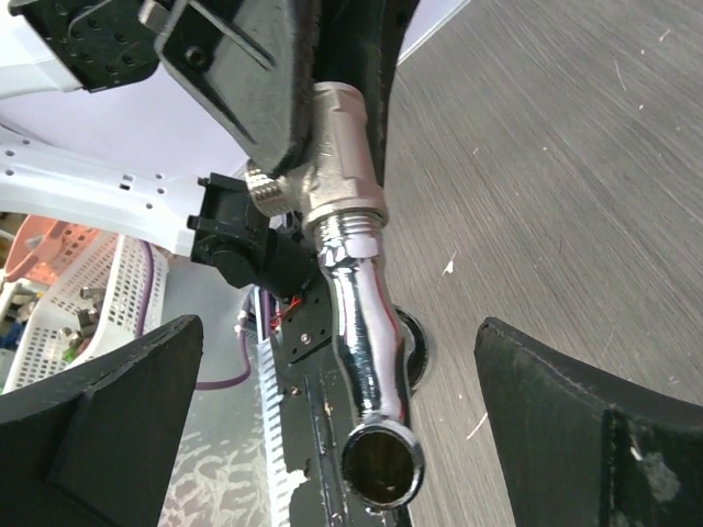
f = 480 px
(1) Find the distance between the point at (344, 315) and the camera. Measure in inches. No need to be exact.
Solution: 5 inches
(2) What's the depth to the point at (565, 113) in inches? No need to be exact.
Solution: 16 inches
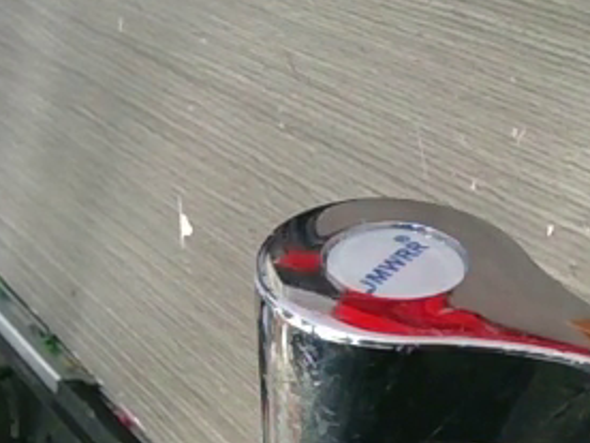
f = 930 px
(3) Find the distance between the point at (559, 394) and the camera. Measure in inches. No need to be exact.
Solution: 3 inches
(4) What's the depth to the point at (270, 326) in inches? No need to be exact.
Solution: 4 inches
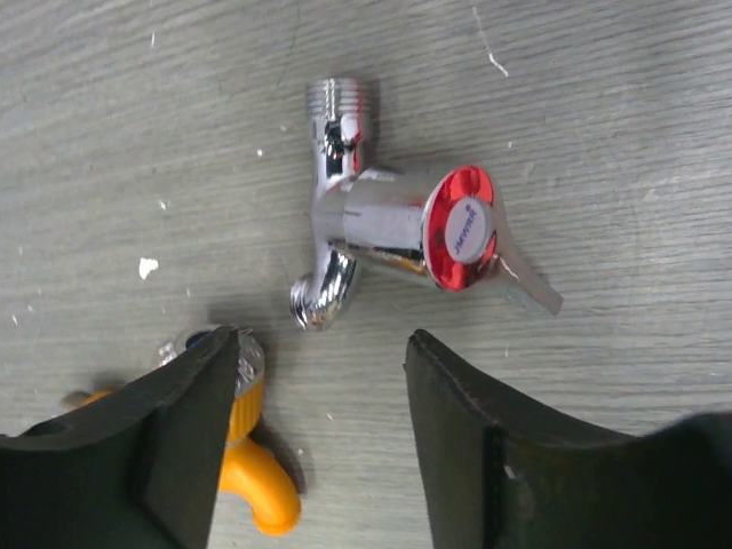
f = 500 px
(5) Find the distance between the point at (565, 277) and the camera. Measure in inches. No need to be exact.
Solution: 6 inches
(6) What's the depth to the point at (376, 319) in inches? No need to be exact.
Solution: 7 inches
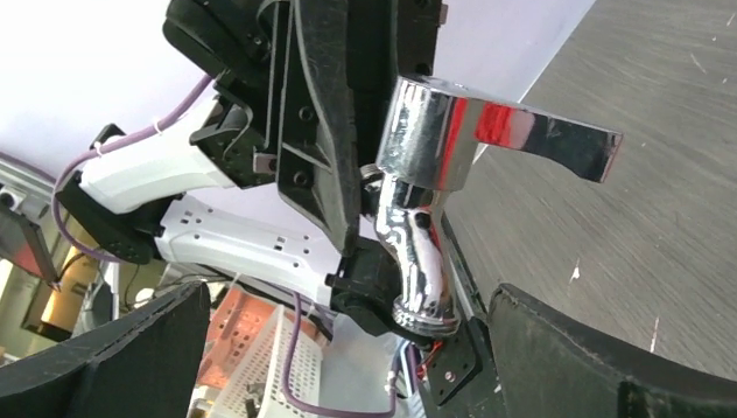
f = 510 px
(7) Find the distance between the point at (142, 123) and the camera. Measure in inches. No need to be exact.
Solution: 30 inches
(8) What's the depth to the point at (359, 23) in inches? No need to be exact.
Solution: 9 inches
